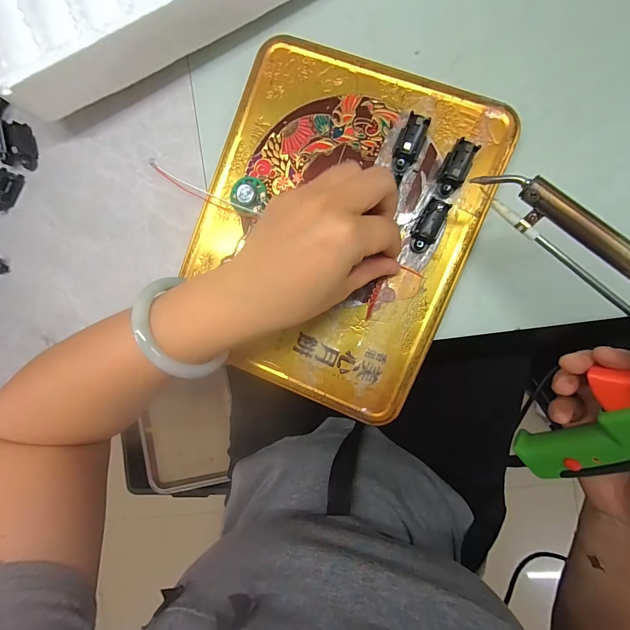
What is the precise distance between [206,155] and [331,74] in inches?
4.40

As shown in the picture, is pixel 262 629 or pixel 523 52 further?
pixel 523 52

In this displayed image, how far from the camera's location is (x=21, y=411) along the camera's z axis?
20.6 cm

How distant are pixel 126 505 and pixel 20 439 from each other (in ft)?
2.896

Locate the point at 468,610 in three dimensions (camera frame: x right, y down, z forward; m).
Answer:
(0.096, 0.186, 0.206)

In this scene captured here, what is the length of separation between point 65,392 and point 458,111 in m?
0.321

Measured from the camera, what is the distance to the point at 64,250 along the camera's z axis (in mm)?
286

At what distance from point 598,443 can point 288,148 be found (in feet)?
0.910

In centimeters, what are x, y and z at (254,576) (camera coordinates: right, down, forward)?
(-4.0, 17.0, 21.3)

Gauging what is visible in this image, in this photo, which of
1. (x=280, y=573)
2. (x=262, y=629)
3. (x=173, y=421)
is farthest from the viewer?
(x=173, y=421)

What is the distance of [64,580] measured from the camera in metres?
0.179

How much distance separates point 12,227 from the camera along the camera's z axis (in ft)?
0.955

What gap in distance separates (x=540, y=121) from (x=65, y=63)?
32.1cm

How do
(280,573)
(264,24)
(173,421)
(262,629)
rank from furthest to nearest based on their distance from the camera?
(173,421)
(264,24)
(280,573)
(262,629)

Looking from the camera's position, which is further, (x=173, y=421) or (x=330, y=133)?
(x=173, y=421)

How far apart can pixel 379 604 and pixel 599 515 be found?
16.7cm

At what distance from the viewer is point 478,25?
0.227m

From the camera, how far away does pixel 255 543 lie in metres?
0.235

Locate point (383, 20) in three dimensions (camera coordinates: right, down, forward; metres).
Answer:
(0.049, -0.212, 0.236)

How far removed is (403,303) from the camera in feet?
0.763

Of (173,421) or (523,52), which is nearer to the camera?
(523,52)

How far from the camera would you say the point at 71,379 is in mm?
214

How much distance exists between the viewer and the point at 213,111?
257mm
